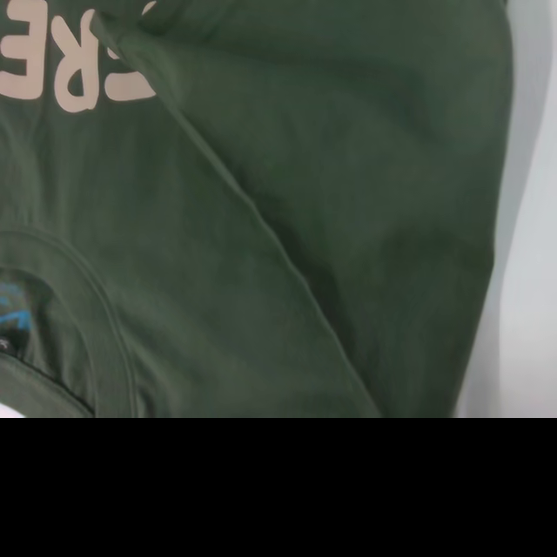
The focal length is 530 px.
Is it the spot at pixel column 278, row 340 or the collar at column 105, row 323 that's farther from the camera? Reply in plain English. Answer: In this photo, of the spot at pixel column 278, row 340 and the collar at column 105, row 323, the more distant one is the collar at column 105, row 323.
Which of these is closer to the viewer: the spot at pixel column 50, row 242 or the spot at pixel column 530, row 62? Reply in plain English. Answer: Comparing the spot at pixel column 50, row 242 and the spot at pixel column 530, row 62, the smaller distance from the camera belongs to the spot at pixel column 530, row 62.
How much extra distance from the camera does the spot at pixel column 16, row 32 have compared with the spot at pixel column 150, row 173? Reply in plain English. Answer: The range offset of the spot at pixel column 16, row 32 beyond the spot at pixel column 150, row 173 is 41 millimeters.
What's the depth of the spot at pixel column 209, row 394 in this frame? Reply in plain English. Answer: The estimated depth of the spot at pixel column 209, row 394 from the camera is 239 millimeters.
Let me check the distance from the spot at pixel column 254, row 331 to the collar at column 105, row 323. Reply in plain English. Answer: As the crow flies, the spot at pixel column 254, row 331 to the collar at column 105, row 323 is 83 millimeters.
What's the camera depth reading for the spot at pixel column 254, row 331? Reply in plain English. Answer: From the lens, the spot at pixel column 254, row 331 is about 231 millimeters away.
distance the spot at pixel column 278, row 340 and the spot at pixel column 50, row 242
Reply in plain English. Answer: The vector from the spot at pixel column 278, row 340 to the spot at pixel column 50, row 242 has a length of 139 millimeters.
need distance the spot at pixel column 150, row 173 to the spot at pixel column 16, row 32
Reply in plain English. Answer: A string stretched from the spot at pixel column 150, row 173 to the spot at pixel column 16, row 32 would measure 124 millimeters.
